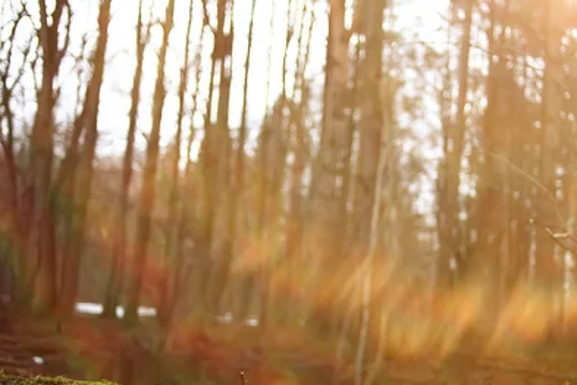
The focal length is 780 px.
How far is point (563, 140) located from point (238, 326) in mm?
11461

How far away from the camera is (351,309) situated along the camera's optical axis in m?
13.1

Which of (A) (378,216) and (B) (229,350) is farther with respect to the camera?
(B) (229,350)

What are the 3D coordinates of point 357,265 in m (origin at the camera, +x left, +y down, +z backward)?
(-1.19, 1.26, -13.37)

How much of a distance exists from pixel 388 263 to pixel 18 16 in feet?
29.8

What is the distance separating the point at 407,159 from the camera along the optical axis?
33943mm

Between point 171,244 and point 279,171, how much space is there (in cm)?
528

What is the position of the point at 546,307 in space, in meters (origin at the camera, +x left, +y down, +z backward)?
(-7.10, 3.17, -21.02)

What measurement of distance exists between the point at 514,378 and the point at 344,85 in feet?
23.6

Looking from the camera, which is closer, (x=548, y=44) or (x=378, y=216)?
(x=378, y=216)

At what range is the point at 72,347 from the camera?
51.5ft

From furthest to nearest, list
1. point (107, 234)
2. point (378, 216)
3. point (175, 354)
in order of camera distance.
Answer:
point (107, 234) > point (175, 354) > point (378, 216)

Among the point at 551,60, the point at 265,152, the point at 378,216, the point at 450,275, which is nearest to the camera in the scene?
the point at 378,216

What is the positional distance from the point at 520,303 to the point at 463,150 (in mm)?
5444

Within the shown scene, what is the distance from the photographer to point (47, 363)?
13219mm

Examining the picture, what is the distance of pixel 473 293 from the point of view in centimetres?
1963

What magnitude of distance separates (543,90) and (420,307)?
903 centimetres

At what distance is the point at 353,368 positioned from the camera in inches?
512

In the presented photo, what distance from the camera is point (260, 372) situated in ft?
48.6

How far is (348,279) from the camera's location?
15488mm

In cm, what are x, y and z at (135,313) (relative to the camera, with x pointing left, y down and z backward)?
(419, 334, -2154)

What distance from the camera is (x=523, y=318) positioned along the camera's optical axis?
2224 cm

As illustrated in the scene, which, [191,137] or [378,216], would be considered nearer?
[378,216]
